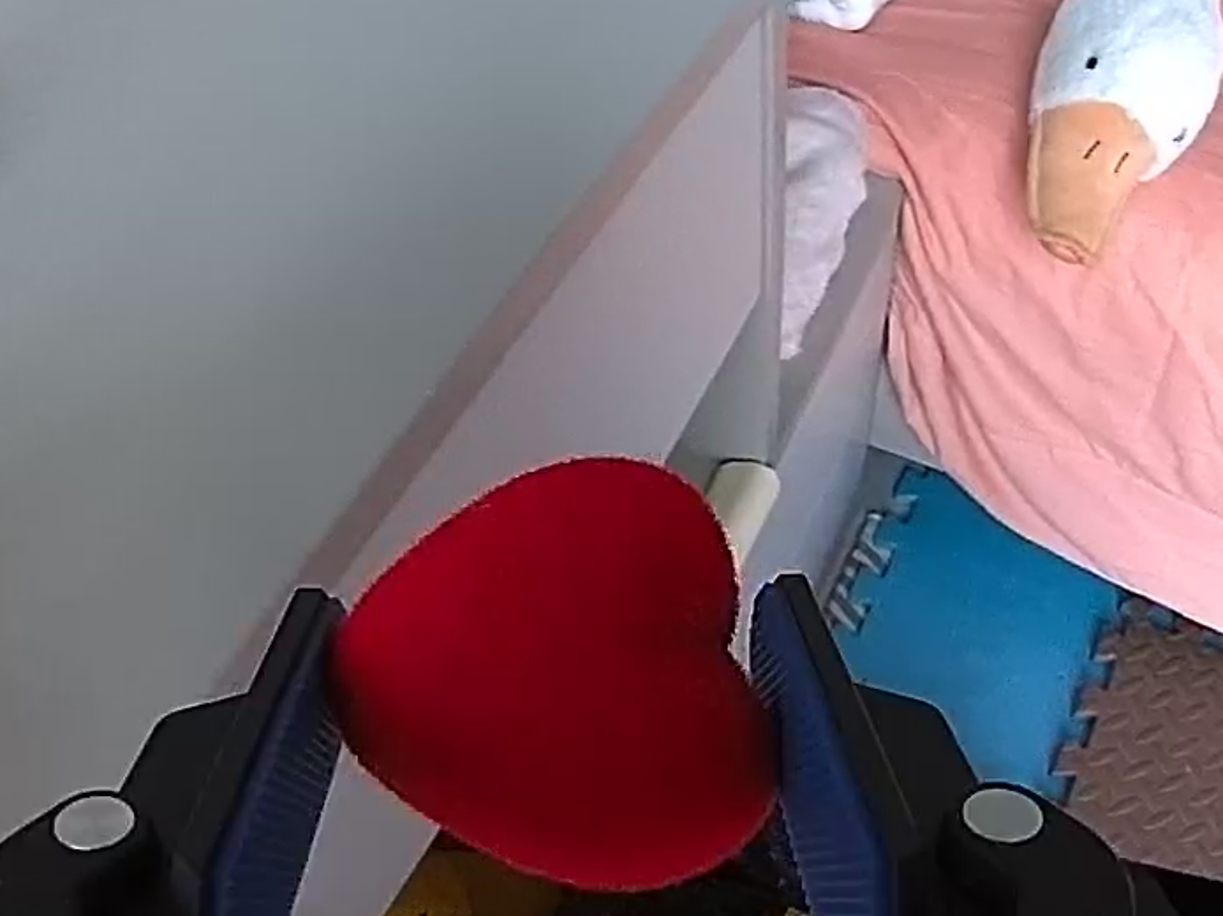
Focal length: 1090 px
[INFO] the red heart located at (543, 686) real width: 41 millimeters
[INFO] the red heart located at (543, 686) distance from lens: 105 millimeters
